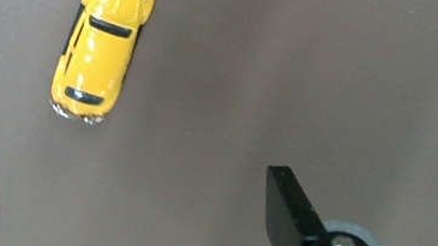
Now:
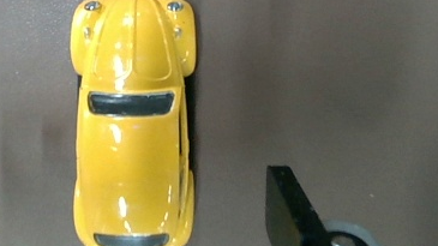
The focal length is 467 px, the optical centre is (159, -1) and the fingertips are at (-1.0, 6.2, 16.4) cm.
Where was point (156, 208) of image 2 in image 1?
[101, 86]
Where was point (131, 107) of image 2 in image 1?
[108, 29]
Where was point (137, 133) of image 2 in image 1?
[106, 43]
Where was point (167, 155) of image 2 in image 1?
[117, 61]
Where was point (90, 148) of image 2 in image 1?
[79, 42]
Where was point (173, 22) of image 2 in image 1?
out of view
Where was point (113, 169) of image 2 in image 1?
[86, 57]
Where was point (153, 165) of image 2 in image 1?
[108, 63]
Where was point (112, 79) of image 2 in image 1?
[103, 12]
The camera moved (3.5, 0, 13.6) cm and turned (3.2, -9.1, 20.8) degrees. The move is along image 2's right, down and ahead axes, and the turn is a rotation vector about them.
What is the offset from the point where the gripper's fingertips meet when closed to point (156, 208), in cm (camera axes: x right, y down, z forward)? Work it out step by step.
Same point in image 1: (101, 86)
Lens distortion: small
Without the rotation = (101, 86) rotated by (-3.2, 9.1, -20.8) degrees = (213, 114)
Shift in y = 114 - 208 = -94 px
Pixels from centre = 114 - (-1) = 115 px
Depth = (focal length · move down - pixels from centre · move ahead) / shift = (467 · 0 - 115 · 13.6) / (-94) = (0 - 1564) / (-94) = -1564 / (-94) = 16.6 cm
Right of the camera = (x - centre x) · depth / focal length = (156 - 159) · 16.6 / 467 = -0.1 cm
Down from the camera = (y - centre y) · depth / focal length = (208 - (-1)) · 16.6 / 467 = 7.4 cm
Offset = (right, down, depth) - fingertips = (-0.1, 7.4, 16.6) - (-1.0, 6.2, 16.4) = (0.9, 1.2, 0.2) cm
Between the fingers? maybe
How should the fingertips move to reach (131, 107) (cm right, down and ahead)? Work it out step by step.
Same point in image 1: (108, 29)
Lens distortion: small
Without the rotation = (108, 29) rotated by (-3.2, 9.1, -20.8) degrees = (199, 58)
Shift in x = 199 - 131 = 68 px
Pixels from centre = 199 - 159 = 40 px
Depth = (focal length · move right - pixels from centre · move ahead) / shift = (467 · 3.5 - 40 · 13.6) / 68 = (1634.5 - 544) / 68 = 1090.5 / 68 = 16.0 cm
Right of the camera = (x - centre x) · depth / focal length = (131 - 159) · 16.0 / 467 = -1.0 cm
Down from the camera = (y - centre y) · depth / focal length = (107 - (-1)) · 16.0 / 467 = 3.7 cm
Offset = (right, down, depth) - fingertips = (-1.0, 3.7, 16.0) - (-1.0, 6.2, 16.4) = (0.0, -2.5, -0.4) cm
Between the fingers? no
